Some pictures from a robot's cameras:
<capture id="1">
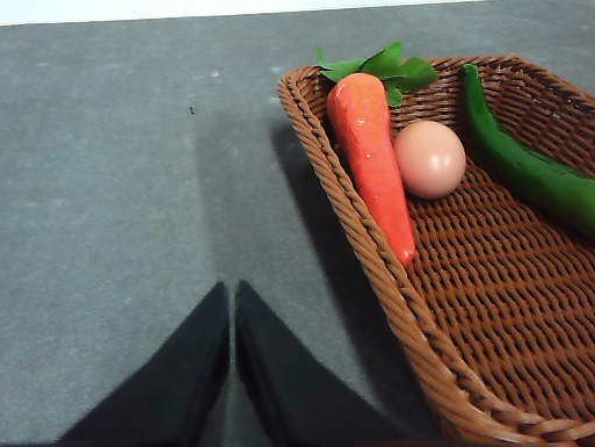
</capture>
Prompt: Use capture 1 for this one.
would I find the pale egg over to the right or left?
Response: right

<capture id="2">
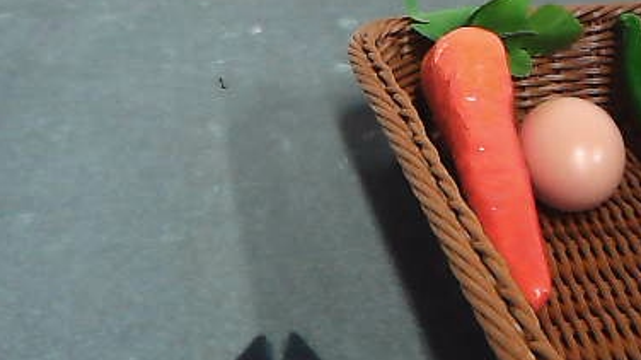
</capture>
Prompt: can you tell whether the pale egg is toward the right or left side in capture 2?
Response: right

